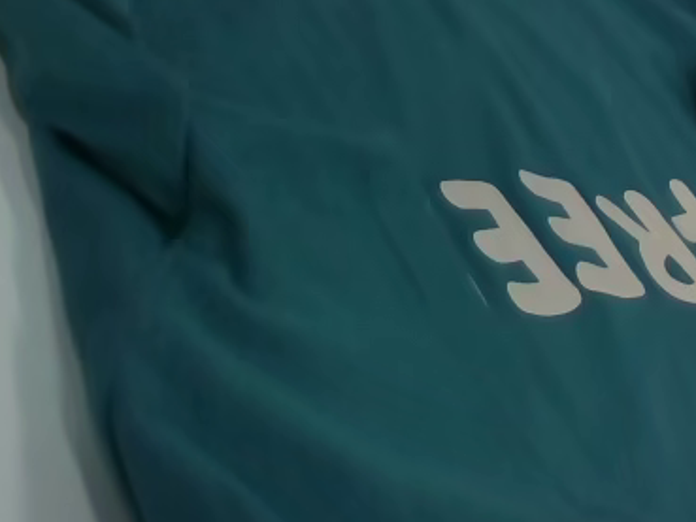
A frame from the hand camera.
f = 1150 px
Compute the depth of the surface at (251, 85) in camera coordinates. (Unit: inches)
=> ~14in.
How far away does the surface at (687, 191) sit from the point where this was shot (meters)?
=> ~0.46m.
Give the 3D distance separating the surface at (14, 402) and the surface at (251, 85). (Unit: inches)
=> ~6in.
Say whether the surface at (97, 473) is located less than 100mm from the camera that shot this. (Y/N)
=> N.
